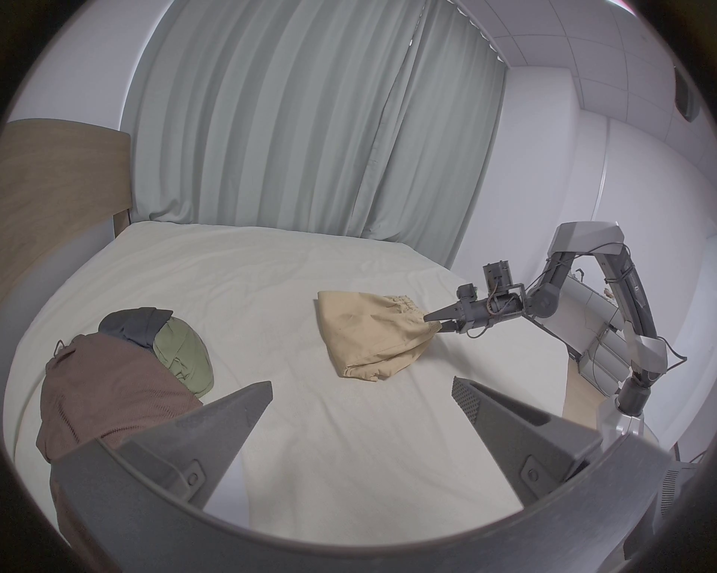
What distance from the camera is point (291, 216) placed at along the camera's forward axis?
1.146 metres

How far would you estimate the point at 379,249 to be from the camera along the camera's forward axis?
1244 mm

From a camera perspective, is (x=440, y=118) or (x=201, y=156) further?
(x=440, y=118)

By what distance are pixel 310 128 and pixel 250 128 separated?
33.4 cm

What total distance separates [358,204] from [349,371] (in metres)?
1.217

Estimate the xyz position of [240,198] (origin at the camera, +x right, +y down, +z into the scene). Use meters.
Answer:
(-0.660, -0.495, 0.925)

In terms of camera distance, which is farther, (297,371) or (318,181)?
(318,181)

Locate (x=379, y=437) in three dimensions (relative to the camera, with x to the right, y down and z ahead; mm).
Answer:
(33, 227, 244)

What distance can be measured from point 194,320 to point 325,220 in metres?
1.114

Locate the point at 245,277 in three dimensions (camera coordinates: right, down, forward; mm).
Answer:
(-332, -28, 523)

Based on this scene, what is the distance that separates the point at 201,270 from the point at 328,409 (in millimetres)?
528

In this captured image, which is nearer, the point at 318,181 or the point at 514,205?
the point at 318,181

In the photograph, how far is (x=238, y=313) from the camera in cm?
39.0

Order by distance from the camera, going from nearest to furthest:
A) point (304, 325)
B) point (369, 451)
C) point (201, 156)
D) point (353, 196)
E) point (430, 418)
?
1. point (369, 451)
2. point (430, 418)
3. point (304, 325)
4. point (201, 156)
5. point (353, 196)

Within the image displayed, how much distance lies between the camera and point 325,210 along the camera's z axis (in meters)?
1.258

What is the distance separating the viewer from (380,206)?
140.6 cm

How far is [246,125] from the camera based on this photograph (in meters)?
0.728

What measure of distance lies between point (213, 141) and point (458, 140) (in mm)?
1838

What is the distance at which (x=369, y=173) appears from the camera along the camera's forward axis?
120.1 cm

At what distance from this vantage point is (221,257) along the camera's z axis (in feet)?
1.929

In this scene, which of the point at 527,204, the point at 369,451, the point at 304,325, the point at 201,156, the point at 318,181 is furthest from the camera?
the point at 527,204

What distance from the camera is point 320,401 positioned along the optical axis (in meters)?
0.279

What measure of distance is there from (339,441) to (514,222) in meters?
2.316
